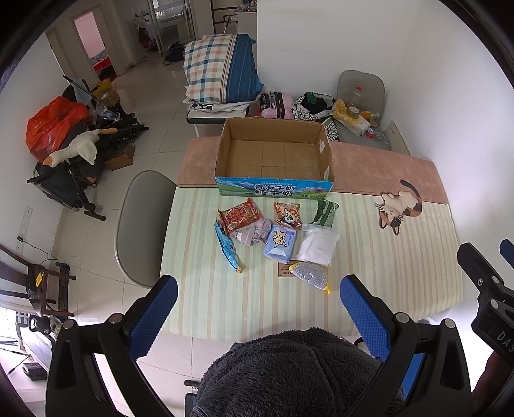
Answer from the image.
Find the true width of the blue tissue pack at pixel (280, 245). 7.3 cm
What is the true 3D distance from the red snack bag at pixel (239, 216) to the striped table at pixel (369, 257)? 41.8 cm
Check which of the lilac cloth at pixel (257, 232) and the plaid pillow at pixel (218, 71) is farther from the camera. the plaid pillow
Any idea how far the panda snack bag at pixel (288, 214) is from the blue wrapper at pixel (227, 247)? 18.9 cm
